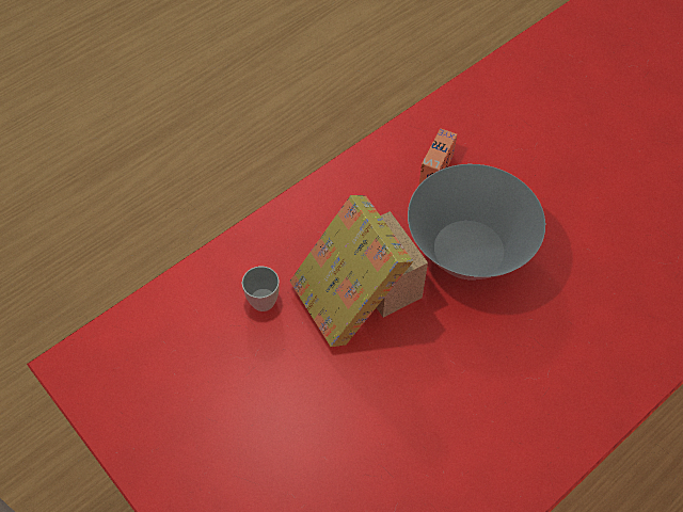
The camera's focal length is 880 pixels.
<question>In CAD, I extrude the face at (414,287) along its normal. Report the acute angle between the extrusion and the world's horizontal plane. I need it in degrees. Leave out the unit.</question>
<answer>0</answer>
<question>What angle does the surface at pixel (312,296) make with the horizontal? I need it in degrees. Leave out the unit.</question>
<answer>55</answer>
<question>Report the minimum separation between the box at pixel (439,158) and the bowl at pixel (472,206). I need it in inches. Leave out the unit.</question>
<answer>1.2</answer>
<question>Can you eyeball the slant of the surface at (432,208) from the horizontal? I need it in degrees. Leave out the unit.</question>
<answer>61</answer>
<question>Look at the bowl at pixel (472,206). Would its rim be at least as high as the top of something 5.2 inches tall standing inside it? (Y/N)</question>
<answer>N</answer>
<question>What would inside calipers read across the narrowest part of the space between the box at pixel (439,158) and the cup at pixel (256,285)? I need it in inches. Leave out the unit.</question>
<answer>10.2</answer>
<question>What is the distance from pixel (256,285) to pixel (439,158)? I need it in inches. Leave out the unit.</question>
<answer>12.0</answer>
